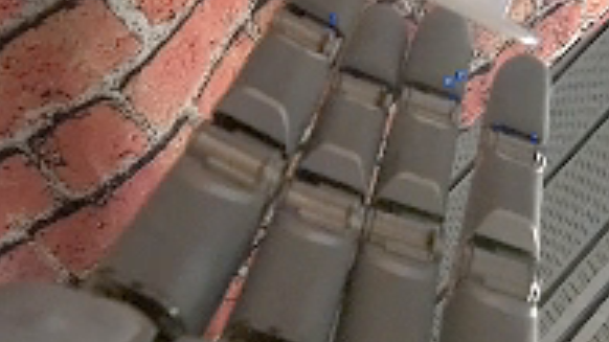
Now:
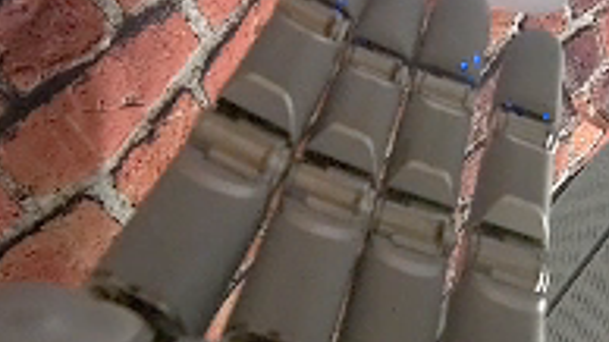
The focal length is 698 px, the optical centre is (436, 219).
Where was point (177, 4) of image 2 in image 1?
out of view
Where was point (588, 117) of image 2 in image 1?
out of view
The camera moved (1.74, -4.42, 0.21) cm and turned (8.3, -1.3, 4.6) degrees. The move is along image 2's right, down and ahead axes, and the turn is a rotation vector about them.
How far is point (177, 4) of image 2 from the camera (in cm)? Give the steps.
Match in image 1: out of view, so can't triangulate
Estimated depth ≈ 53.9 cm
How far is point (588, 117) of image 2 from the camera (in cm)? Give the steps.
Match in image 1: out of view, so can't triangulate
Estimated depth ≈ 87.1 cm
